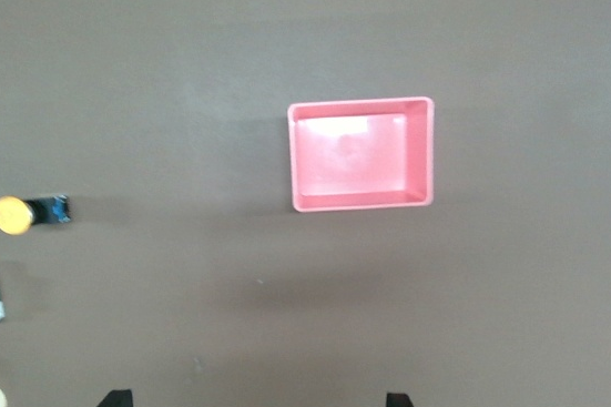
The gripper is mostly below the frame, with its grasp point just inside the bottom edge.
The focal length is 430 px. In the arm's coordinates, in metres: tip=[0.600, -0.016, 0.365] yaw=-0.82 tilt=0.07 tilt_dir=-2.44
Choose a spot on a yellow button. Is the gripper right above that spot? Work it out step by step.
Yellow button: pixel (14, 217)
Going straight down, the gripper lands at: (281, 242)
Gap right in the image ≈ -0.271 m
Gap up in the image ≈ 0.042 m
Image right, in the arm's axes = (cos(yaw), sin(yaw)) = (cos(-0.82), sin(-0.82)) = (0.682, -0.731)
Image up, in the arm's axes = (-sin(yaw), cos(yaw)) = (0.731, 0.682)
Move = gap right × image right + gap up × image up = -0.271 × (0.682, -0.731) + 0.042 × (0.731, 0.682) = (-0.154, 0.227) m
New position = tip + move = (0.600, -0.016) + (-0.154, 0.227) = (0.446, 0.211) m
Length of the move = √((-0.154)² + 0.227²) = 0.274 m
Lined up (within 0.02 m)? 0.274 ≥ 0.02, so no
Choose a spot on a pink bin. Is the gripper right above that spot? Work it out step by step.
Pink bin: pixel (362, 152)
Going straight down, the gripper lands at: (281, 242)
Gap right in the image ≈ 0.096 m
Gap up in the image ≈ 0.106 m
Image right, in the arm's axes = (cos(yaw), sin(yaw)) = (cos(-0.82), sin(-0.82)) = (0.682, -0.731)
Image up, in the arm's axes = (-sin(yaw), cos(yaw)) = (0.731, 0.682)
Move = gap right × image right + gap up × image up = 0.096 × (0.682, -0.731) + 0.106 × (0.731, 0.682) = (0.143, 0.002) m
New position = tip + move = (0.600, -0.016) + (0.143, 0.002) = (0.743, -0.014) m
Length of the move = √(0.143² + 0.002²) = 0.143 m
Lined up (within 0.02 m)? 0.143 ≥ 0.02, so no
